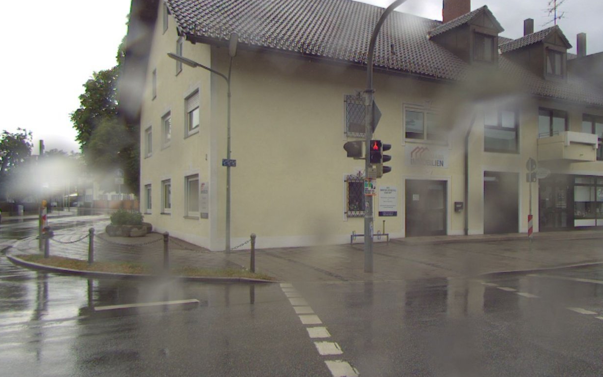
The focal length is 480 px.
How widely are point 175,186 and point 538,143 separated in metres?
15.8

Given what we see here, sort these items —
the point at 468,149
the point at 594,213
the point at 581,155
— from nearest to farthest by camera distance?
the point at 468,149
the point at 581,155
the point at 594,213

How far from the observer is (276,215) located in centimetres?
1587

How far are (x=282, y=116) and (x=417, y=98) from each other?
19.1 ft

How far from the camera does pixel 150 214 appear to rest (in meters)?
23.1

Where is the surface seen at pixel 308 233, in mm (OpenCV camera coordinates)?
(245, 1469, 16366)

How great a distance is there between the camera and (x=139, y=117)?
26.1 meters

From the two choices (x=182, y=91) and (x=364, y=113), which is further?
(x=182, y=91)

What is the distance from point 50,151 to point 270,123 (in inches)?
451

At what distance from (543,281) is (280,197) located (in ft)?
30.3

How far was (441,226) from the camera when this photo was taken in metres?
19.4

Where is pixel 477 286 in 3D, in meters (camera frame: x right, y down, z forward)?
(7.29, 3.92, 19.77)

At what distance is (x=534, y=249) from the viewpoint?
1505 cm

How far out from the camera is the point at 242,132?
1540 centimetres

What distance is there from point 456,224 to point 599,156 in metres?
10.4

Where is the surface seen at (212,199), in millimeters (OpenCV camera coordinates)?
(-2697, 309, 14924)

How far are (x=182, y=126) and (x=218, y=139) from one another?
11.0 feet

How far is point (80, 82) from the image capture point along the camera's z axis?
32280mm

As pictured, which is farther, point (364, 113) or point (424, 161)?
point (424, 161)

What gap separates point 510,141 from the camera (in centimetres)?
2134

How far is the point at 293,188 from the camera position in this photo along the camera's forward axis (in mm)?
16162

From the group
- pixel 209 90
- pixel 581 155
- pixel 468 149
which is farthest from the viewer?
pixel 581 155
